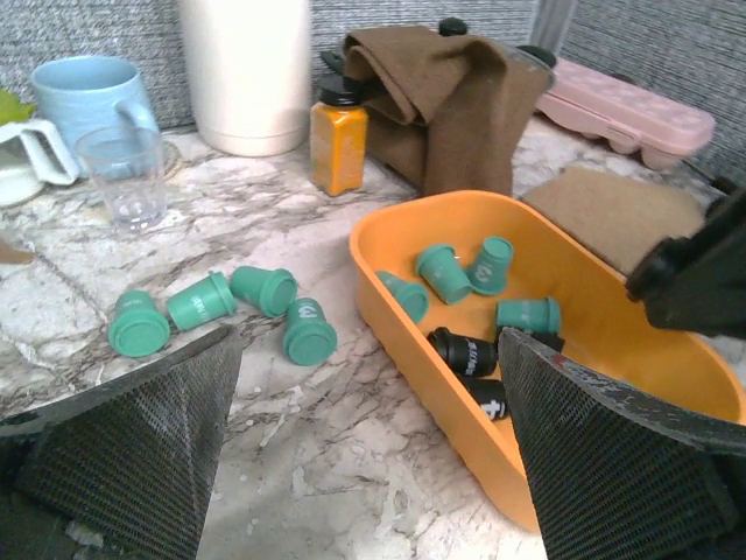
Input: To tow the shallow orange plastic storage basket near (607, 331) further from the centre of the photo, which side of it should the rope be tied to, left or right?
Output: right
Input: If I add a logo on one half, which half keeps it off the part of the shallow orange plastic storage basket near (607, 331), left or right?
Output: left
